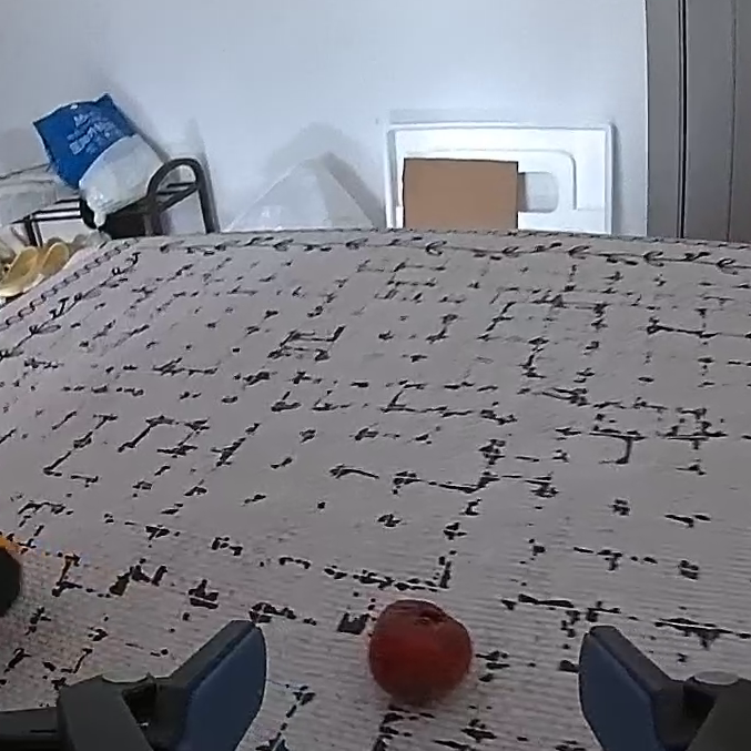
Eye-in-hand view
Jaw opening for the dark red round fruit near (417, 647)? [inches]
Approx. 1.0 in.

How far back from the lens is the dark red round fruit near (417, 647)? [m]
Approx. 0.187 m.

